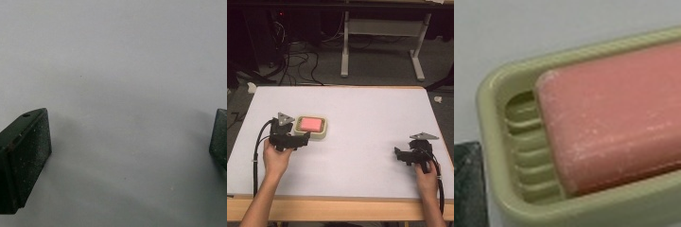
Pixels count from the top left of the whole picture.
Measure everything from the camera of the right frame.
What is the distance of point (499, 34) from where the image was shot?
0.916ft

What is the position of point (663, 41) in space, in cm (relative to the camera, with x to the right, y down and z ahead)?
(4.7, -3.5, 22.3)

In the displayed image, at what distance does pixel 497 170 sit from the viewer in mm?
185

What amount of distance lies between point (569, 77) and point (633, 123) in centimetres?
3.4

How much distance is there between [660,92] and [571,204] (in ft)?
0.188

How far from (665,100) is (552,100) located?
0.045 meters

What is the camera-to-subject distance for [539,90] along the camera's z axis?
19.3cm

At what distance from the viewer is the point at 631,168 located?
0.176 meters

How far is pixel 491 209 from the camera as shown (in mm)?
209

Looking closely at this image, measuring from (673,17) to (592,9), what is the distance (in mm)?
50

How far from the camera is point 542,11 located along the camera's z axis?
290 millimetres

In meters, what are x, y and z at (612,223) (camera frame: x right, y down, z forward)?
(0.018, 0.044, 0.182)

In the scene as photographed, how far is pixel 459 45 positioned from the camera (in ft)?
0.908

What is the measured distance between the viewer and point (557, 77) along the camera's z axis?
19.3cm
